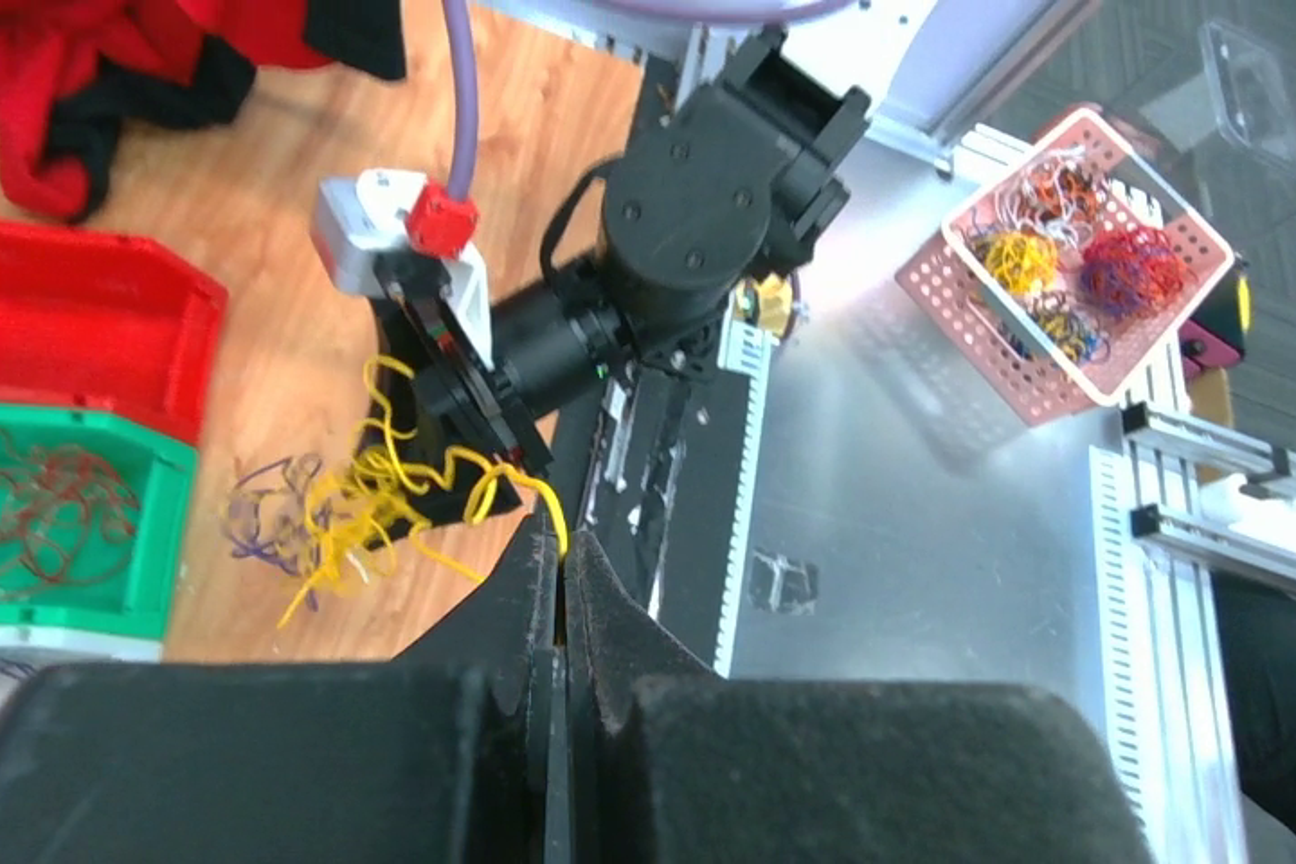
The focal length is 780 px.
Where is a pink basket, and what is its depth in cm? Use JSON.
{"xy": [1050, 386], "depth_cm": 67.5}
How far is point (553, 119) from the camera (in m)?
0.715
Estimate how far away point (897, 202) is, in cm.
79.0
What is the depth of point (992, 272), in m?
0.712
